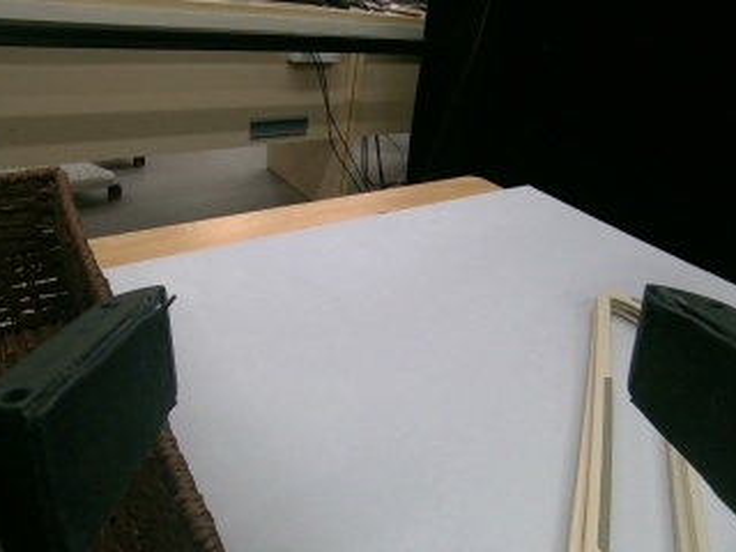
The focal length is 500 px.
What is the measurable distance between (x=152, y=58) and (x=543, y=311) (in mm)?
1277

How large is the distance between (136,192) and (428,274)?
1.725 m

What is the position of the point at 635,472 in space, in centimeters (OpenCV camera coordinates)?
(17.3, 12.7, 32.8)

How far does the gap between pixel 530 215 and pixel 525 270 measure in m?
0.158

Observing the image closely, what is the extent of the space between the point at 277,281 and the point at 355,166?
1527mm

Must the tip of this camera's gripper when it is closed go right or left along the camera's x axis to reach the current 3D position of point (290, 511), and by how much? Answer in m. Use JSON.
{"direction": "left", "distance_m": 0.048}

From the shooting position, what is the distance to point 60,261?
1.136ft

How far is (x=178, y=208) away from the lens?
6.034ft

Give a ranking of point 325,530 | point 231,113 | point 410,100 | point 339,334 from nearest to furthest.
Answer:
1. point 325,530
2. point 339,334
3. point 231,113
4. point 410,100

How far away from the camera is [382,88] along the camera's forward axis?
1768 millimetres

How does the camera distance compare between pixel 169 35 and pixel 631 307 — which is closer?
pixel 631 307

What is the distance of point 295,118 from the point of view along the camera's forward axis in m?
1.643

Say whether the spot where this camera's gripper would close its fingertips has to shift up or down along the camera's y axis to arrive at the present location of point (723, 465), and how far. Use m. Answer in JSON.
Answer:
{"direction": "down", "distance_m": 0.021}

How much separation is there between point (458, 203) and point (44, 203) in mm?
485

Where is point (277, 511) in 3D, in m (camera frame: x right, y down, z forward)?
(-0.050, 0.128, 0.269)

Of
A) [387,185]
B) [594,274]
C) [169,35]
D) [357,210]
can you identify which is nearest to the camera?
[594,274]

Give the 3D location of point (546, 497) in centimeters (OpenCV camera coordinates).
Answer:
(10.7, 13.3, 30.2)

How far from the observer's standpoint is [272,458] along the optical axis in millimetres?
297

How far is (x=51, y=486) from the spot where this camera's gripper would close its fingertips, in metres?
0.073

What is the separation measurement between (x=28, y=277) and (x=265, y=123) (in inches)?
53.15

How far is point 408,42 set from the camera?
4.506 ft

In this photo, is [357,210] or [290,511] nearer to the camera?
[290,511]

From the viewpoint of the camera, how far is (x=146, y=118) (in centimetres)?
137.7

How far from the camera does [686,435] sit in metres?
0.085

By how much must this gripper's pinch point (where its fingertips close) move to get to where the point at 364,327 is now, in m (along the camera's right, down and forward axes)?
(-0.009, 0.036, 0.304)

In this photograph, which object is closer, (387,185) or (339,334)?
(339,334)

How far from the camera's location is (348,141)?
1790 millimetres
